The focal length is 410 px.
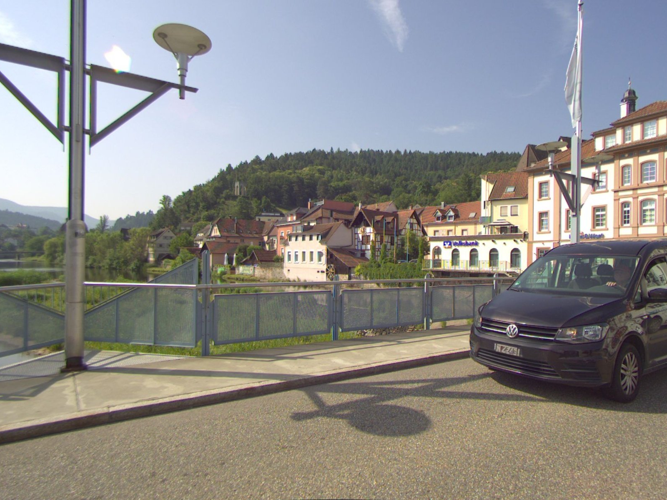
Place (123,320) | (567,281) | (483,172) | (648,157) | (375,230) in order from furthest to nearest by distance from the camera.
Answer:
(375,230)
(483,172)
(648,157)
(567,281)
(123,320)

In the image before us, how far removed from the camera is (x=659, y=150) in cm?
3144

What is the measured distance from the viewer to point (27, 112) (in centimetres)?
487

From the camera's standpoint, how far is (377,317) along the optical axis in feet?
25.6

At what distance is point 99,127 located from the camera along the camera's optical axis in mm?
5370

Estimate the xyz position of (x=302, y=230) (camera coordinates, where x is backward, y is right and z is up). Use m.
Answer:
(-72.87, -5.50, 3.26)

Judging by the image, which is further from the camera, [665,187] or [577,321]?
[665,187]

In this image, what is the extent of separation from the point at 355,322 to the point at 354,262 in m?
56.5

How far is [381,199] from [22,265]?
60957mm

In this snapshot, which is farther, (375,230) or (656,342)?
(375,230)

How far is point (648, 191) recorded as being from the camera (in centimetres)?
3201

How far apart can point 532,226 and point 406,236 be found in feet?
88.8

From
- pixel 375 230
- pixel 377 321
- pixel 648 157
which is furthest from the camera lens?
pixel 375 230

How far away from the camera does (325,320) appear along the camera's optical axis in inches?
282

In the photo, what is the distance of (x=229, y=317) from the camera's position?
6.21 m

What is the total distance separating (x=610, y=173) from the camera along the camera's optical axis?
3445 cm

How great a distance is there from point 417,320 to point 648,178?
33.9 meters

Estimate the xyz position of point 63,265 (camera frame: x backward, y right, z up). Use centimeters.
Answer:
(-516, -337, -18)

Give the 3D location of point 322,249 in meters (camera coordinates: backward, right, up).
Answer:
(-68.90, -1.83, 0.02)

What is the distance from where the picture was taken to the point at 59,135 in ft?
16.9

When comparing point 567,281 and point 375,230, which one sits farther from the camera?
point 375,230

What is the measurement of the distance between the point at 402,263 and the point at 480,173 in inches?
841

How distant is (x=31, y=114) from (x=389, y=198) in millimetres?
74831
